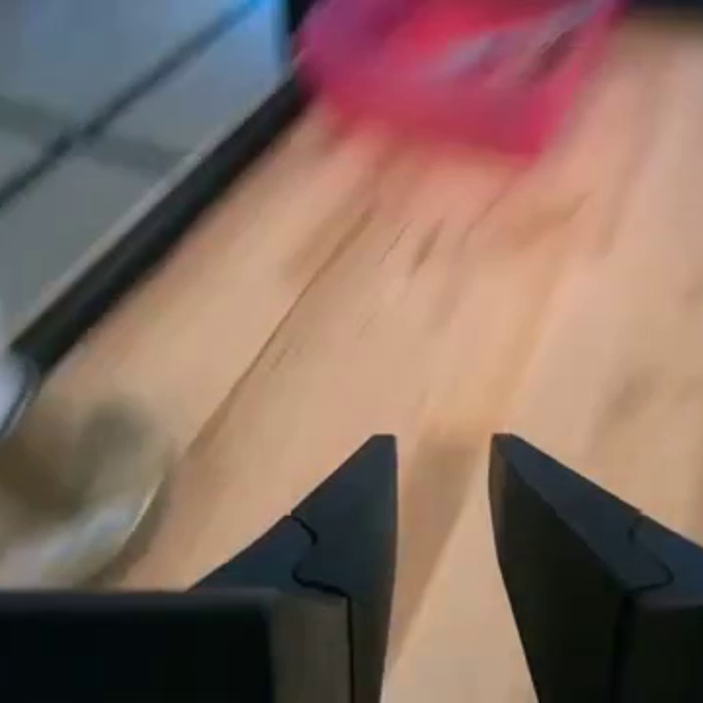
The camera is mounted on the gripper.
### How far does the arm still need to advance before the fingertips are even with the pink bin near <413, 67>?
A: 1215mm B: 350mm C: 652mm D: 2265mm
B

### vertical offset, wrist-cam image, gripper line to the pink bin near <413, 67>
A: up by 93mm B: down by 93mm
A

